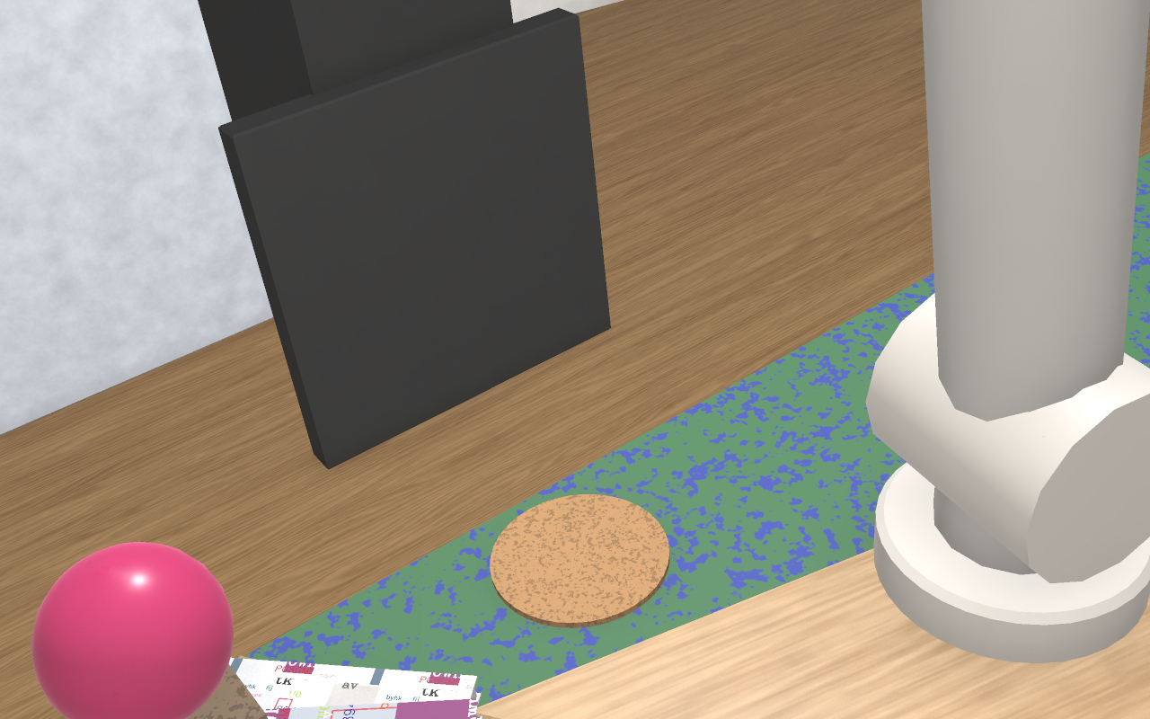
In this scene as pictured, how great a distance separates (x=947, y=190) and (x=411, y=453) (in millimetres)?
1744

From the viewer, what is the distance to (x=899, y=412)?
23.48 inches

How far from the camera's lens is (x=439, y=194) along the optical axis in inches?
80.19

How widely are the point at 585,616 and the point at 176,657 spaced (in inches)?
11.02

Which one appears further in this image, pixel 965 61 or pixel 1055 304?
pixel 1055 304

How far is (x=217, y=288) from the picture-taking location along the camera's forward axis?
2.474 metres

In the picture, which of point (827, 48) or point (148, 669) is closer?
point (148, 669)

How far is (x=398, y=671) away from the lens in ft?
1.898

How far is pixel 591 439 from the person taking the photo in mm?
2142

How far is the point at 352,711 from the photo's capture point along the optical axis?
545mm

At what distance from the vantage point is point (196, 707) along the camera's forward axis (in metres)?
0.420

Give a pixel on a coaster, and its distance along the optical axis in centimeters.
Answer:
[579, 561], 67.8 centimeters

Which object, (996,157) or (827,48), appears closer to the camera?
(996,157)

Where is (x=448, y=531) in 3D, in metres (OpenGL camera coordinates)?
(-0.206, -0.281, -1.987)

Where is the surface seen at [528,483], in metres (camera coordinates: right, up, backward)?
(-0.078, -0.209, -2.065)

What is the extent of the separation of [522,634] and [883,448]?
0.250 metres

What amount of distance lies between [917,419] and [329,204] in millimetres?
1470

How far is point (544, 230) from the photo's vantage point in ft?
7.240
